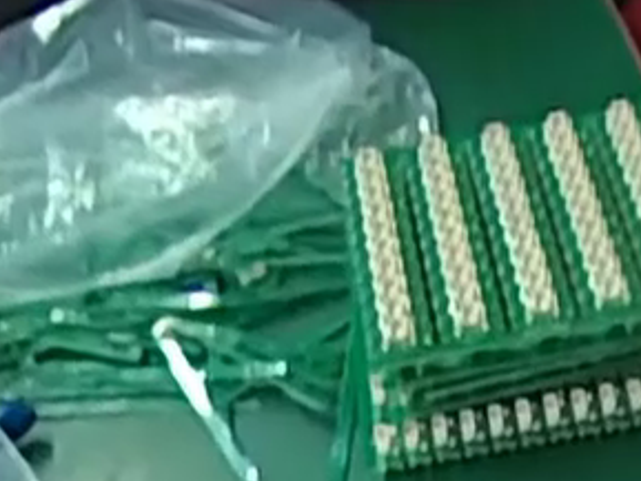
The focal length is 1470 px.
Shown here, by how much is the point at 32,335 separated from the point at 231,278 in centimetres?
6.1

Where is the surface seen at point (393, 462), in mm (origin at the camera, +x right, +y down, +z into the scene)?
(19, 59, 390)

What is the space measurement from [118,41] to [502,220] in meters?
0.150

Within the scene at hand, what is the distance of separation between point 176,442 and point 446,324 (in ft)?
0.315

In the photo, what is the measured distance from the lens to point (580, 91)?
2.140 ft

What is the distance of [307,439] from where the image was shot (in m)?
0.411

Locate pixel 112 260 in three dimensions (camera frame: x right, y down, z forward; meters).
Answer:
(-0.062, 0.006, 0.468)

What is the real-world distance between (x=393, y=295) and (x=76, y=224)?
0.139 metres

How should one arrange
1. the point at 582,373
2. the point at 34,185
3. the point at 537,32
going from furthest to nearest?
1. the point at 537,32
2. the point at 34,185
3. the point at 582,373

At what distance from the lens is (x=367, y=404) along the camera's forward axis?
1.291ft

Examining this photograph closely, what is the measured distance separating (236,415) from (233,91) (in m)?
0.115

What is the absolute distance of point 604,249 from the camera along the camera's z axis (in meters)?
0.377

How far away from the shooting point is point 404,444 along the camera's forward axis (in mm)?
389

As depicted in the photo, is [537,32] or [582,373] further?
[537,32]

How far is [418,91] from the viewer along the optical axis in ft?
1.665

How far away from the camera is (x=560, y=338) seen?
1.195ft

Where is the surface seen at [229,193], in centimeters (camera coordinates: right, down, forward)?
(-2.7, -1.4, 46.3)

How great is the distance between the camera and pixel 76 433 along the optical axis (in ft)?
1.436

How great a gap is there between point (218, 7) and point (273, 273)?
88 millimetres

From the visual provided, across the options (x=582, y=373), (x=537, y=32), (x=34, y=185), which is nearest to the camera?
(x=582, y=373)

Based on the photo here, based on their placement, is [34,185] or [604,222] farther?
[34,185]

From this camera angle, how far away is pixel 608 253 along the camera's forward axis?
1.234 ft
